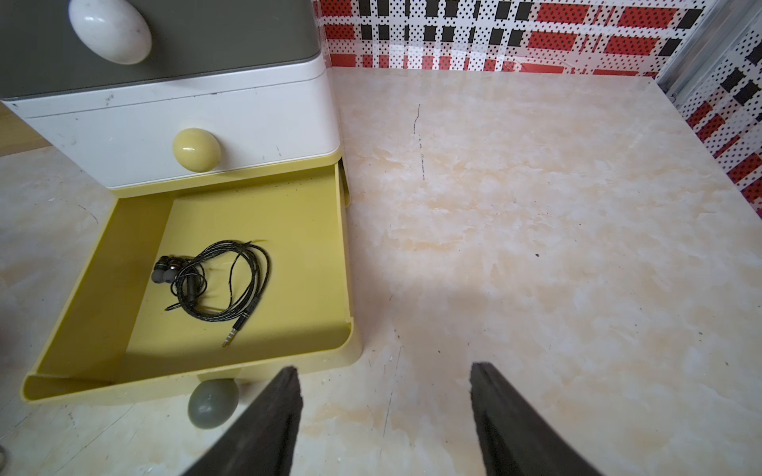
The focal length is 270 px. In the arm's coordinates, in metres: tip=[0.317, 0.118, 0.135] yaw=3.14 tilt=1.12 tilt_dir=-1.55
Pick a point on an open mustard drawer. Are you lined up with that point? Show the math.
Open mustard drawer: pixel (104, 268)
Where the gripper would land, going straight down: (391, 421)
Gap right in the image ≈ -0.228 m
Gap up in the image ≈ 0.090 m
Image right, in the arm's axes = (cos(yaw), sin(yaw)) = (cos(3.14), sin(3.14)) = (-1.000, 0.002)
Image up, in the arm's axes = (-sin(yaw), cos(yaw)) = (-0.002, -1.000)
Move = gap right · image right + gap up · image up = -0.228 · (-1.000, 0.002) + 0.090 · (-0.002, -1.000) = (0.228, -0.090) m
New position = tip + move = (0.317, 0.118) + (0.228, -0.090) = (0.545, 0.028) m
Distance to move = √(0.228² + (-0.090)²) = 0.245 m
Lined up (within 0.02 m)? 0.245 ≥ 0.02, so no
